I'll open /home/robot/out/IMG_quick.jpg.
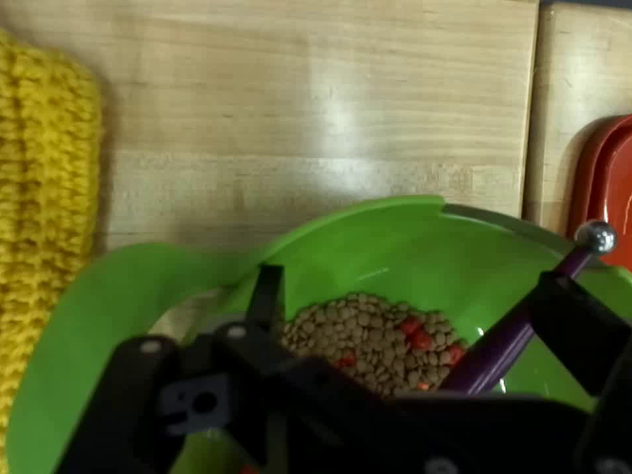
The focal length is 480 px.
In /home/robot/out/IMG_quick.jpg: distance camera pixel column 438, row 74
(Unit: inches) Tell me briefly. About 8.8 inches from the camera.
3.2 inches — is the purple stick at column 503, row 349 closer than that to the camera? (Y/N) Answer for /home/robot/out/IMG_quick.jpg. N.
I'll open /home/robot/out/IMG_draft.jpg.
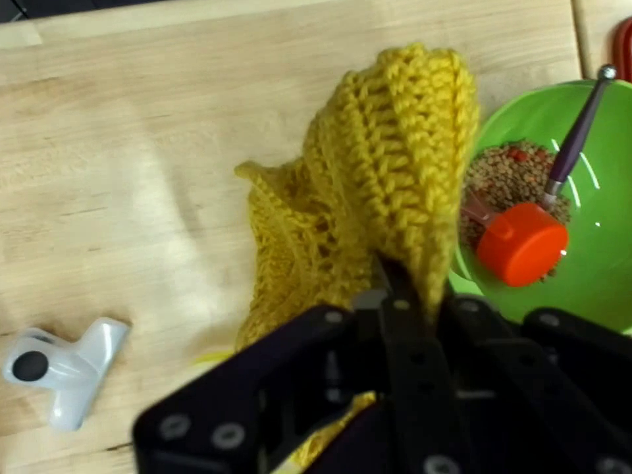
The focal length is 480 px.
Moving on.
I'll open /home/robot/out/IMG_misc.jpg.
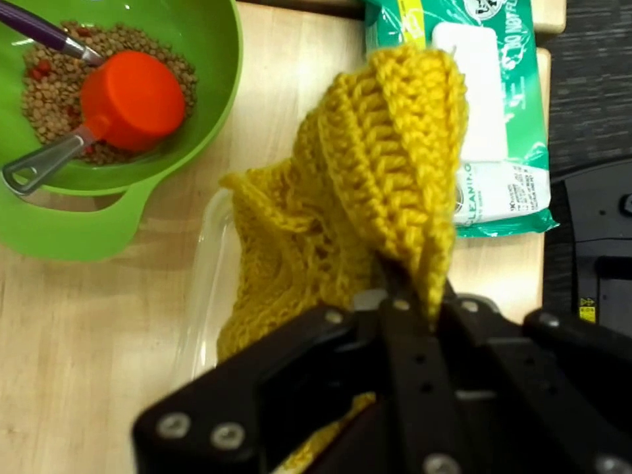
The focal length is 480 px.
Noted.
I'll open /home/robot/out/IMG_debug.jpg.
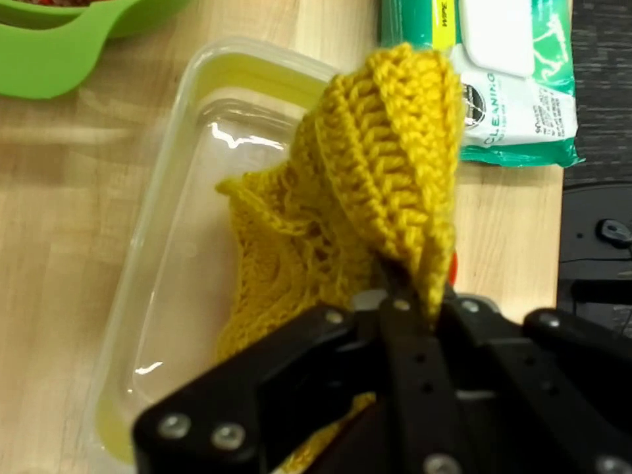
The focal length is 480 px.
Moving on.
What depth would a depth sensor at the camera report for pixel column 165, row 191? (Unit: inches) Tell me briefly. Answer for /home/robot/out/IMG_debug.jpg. 11.3 inches, roughly.
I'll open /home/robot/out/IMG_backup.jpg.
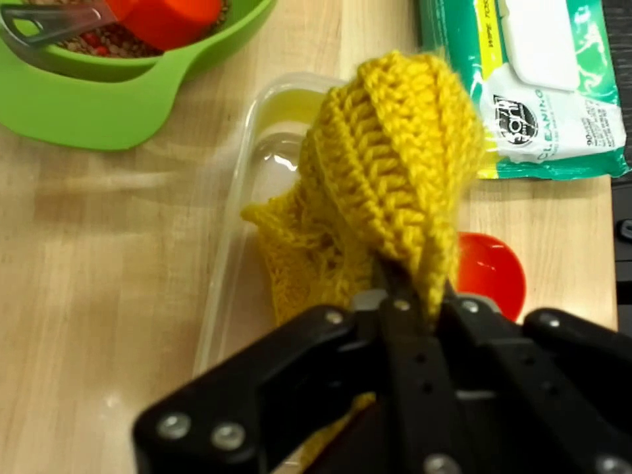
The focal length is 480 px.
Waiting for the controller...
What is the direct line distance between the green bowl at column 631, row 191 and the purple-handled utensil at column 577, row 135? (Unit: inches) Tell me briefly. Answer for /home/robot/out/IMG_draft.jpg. About 3.5 inches, straight-line.
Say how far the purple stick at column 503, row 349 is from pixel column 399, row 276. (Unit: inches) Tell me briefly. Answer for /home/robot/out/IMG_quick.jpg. About 2.5 inches.
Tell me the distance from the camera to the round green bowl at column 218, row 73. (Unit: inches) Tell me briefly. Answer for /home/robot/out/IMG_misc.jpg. 13.8 inches or so.
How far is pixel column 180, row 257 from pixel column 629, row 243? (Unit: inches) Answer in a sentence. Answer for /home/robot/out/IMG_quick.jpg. The distance is about 8.8 inches.
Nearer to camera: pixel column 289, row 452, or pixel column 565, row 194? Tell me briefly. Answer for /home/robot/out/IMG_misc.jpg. Closer: pixel column 289, row 452
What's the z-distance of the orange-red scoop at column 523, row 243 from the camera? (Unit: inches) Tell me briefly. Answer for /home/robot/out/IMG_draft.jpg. Looks like 13.6 inches.
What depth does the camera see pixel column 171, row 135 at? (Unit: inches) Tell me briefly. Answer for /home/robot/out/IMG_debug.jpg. Roughly 10.3 inches.
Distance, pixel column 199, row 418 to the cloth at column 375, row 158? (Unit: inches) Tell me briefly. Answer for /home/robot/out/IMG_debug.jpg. Roughly 3.7 inches.
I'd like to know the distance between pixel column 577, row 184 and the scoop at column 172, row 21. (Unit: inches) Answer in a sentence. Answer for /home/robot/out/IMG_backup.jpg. The distance is about 12.5 inches.
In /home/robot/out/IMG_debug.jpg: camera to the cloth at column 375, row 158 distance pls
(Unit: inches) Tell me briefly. 5.9 inches.
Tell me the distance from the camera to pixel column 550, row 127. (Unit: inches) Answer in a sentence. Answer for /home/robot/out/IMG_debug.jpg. It's roughly 13.5 inches from the lens.
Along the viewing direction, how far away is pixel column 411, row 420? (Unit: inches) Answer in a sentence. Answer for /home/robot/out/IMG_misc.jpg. The camera is 3.1 inches from pixel column 411, row 420.
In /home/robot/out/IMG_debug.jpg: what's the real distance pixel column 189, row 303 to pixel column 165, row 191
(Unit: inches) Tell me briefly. Somewhere around 2.8 inches.
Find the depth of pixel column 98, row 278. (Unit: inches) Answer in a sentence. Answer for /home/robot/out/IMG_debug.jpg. It's roughly 11.8 inches from the lens.
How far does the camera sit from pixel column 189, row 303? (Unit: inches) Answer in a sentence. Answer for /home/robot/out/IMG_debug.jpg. The camera is 12.1 inches from pixel column 189, row 303.
